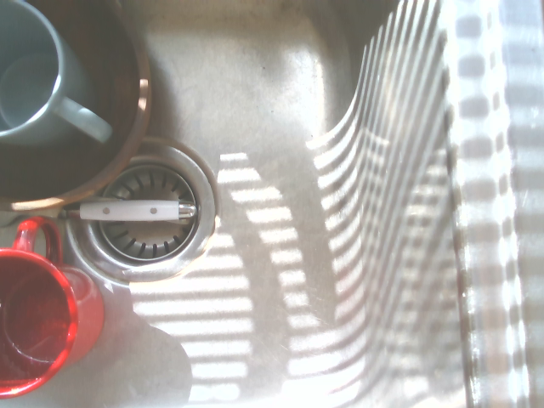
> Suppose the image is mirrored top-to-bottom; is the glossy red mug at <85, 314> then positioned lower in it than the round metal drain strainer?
no
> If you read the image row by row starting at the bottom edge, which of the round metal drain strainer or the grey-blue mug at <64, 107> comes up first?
the round metal drain strainer
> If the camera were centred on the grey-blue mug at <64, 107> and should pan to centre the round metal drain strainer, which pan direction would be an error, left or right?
left
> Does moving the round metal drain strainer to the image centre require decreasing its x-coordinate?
no
